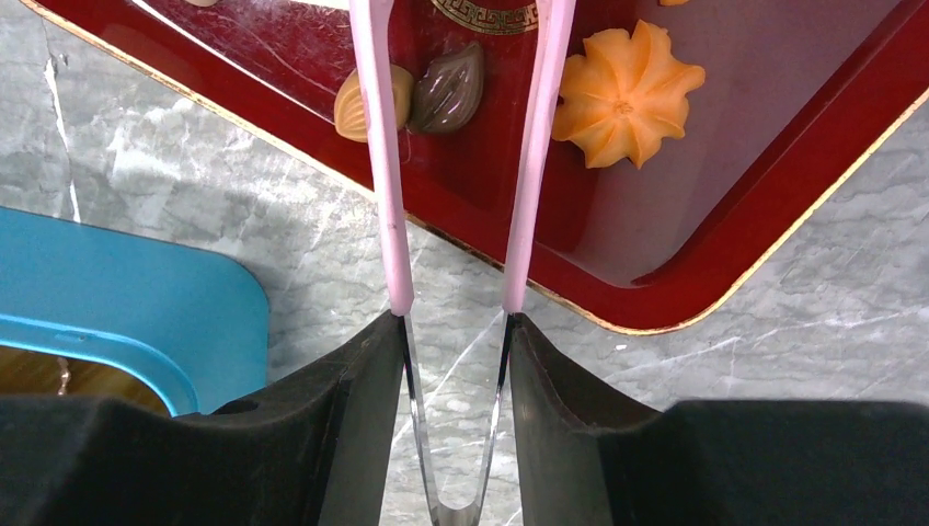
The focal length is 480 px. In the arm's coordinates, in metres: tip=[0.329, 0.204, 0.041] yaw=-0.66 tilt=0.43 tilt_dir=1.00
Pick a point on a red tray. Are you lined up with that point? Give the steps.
Red tray: at (767, 143)
Going straight down, the gripper lands at: (461, 273)
Gap right in the picture: about 0.100 m
Gap up in the picture: about 0.049 m
Picture right, in the arm's axes = (cos(yaw), sin(yaw)) = (cos(-0.66), sin(-0.66)) = (0.790, -0.613)
Picture up, in the arm's axes = (-sin(yaw), cos(yaw)) = (0.613, 0.790)
Move = gap right * picture right + gap up * picture up = 0.100 * (0.790, -0.613) + 0.049 * (0.613, 0.790) = (0.109, -0.023) m
Goal = tip + move = (0.329, 0.204) + (0.109, -0.023) = (0.438, 0.181) m
Distance to move = sqrt(0.109^2 + (-0.023)^2) = 0.111 m
Lined up (within 0.02 m)? 0.111 >= 0.02, so no
